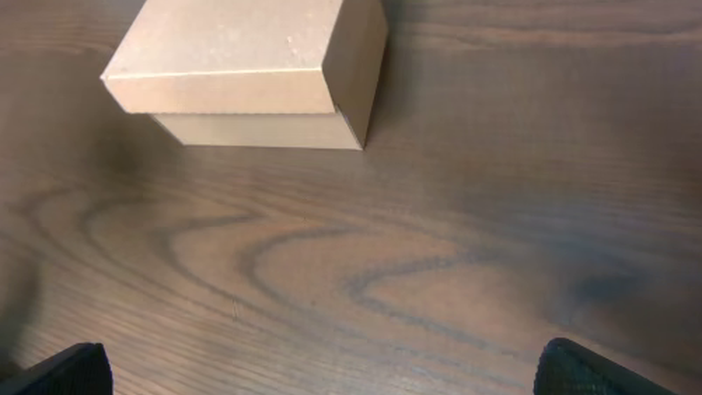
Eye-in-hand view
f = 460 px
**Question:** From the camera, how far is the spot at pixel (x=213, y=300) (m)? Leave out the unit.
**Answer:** 0.374

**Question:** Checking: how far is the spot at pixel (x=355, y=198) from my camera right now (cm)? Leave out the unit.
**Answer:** 37.7

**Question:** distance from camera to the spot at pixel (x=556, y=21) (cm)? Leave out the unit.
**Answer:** 39.4

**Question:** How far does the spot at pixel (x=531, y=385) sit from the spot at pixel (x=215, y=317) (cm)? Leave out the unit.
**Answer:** 23.9

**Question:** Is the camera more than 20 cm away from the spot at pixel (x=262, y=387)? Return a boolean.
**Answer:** True

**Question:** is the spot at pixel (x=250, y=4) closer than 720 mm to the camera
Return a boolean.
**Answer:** True

